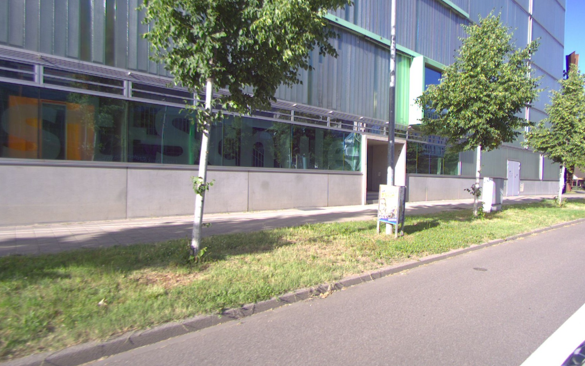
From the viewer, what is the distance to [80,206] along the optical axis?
883 centimetres

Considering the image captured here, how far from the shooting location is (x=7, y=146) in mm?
7986

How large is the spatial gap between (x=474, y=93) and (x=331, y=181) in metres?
6.00

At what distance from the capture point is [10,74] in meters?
8.26

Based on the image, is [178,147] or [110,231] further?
[178,147]

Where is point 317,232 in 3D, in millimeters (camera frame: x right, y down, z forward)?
(591, 1118, 8157)

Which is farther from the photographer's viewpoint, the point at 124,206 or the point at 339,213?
the point at 339,213

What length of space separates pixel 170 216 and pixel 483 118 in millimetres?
9866

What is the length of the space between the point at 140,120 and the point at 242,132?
50.1m

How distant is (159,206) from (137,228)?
213 cm

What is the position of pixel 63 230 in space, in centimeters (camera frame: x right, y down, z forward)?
(-486, 96, 760)

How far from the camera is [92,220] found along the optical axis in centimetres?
892

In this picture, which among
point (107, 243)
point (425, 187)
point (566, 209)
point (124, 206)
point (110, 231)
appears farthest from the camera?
point (425, 187)

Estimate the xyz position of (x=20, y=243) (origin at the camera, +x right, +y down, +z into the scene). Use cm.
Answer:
(-477, 102, 628)

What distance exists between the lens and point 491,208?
14.0 meters

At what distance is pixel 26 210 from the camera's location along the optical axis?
8.19 meters

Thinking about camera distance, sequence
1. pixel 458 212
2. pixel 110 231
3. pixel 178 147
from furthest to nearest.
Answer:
1. pixel 458 212
2. pixel 178 147
3. pixel 110 231

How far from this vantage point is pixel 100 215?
9104 mm

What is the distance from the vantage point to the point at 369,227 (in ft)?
30.6

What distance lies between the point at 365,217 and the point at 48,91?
8971 mm

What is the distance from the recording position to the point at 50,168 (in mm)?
8430

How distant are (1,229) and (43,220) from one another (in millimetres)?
987

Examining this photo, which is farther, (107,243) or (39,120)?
(39,120)
